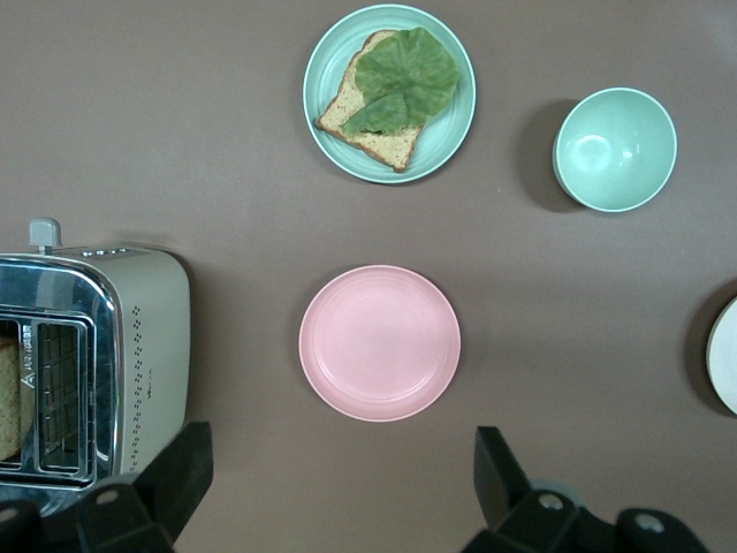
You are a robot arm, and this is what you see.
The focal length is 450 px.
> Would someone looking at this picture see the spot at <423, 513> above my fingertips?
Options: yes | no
no
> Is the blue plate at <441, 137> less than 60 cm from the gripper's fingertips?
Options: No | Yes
Yes
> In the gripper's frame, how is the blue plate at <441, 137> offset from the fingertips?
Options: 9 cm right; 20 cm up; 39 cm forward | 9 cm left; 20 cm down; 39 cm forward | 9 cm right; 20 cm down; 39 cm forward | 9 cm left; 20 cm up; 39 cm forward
9 cm right; 20 cm up; 39 cm forward
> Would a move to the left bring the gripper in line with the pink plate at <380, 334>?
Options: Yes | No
No
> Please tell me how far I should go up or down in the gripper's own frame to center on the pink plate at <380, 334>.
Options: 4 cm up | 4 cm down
4 cm down
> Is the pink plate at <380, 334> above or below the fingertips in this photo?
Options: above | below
above
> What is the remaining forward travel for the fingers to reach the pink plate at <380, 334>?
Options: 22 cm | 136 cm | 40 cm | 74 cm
40 cm
